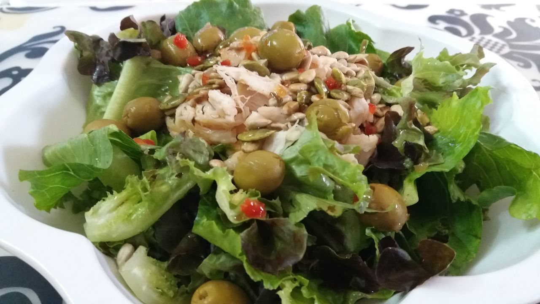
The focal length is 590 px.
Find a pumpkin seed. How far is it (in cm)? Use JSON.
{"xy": [255, 134], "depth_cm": 26.4}
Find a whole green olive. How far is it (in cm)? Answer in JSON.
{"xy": [260, 171], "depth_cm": 24.0}
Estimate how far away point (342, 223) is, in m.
0.247
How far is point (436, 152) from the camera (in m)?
0.274
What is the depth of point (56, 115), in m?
0.303
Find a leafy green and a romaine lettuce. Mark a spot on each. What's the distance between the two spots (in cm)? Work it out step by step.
Leafy green: at (140, 201), depth ≈ 24.9 cm
Romaine lettuce: at (82, 165), depth ≈ 25.2 cm
Offset across the image ≈ 2.9 cm
Depth offset = 25.2 - 24.9 = 0.3 cm
Distance = √(offset across the image² + depth offset²) = √(2.9² + 0.3²) = 2.9 cm
